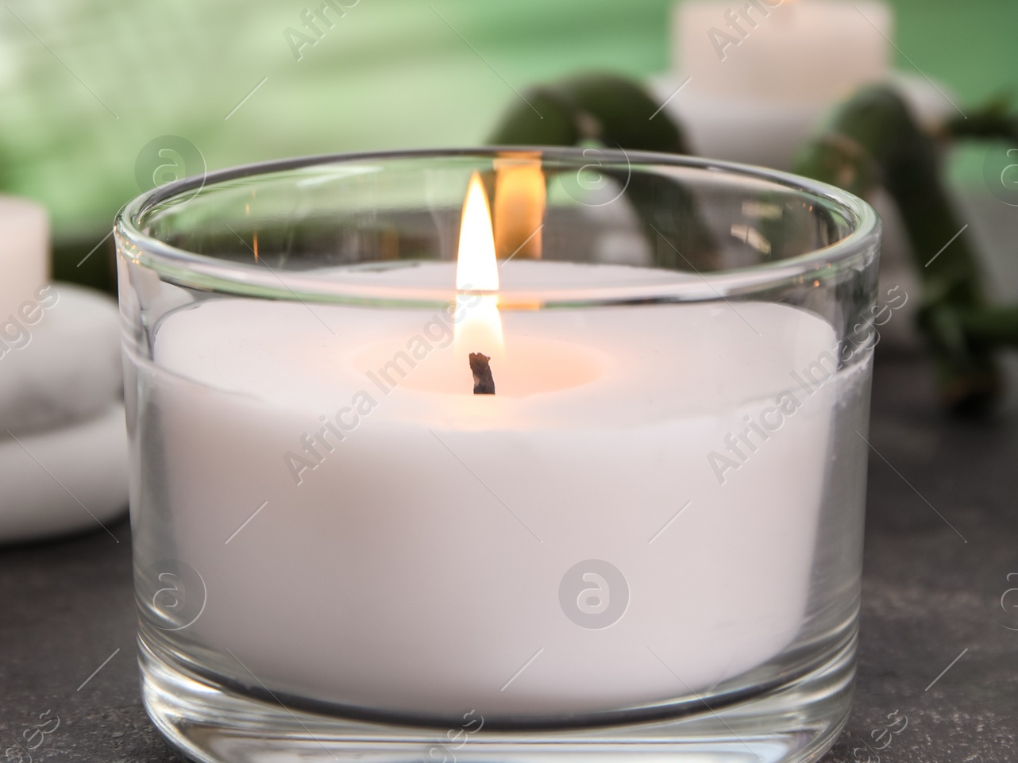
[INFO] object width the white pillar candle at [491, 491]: 3 inches
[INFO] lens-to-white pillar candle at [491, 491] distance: 15 inches
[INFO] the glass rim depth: 15 inches
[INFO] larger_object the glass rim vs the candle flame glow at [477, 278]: the glass rim
